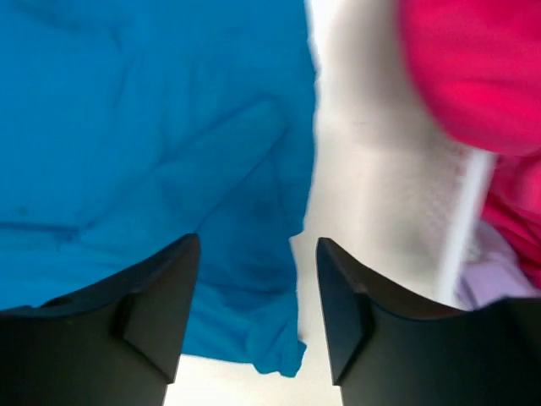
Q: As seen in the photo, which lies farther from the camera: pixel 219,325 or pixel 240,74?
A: Pixel 219,325.
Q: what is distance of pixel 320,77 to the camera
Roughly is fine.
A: 251mm.
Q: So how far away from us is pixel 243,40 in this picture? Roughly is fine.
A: 237mm.
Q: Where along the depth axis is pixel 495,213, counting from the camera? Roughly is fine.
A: 238mm.
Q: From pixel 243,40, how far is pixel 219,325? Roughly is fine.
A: 242mm.
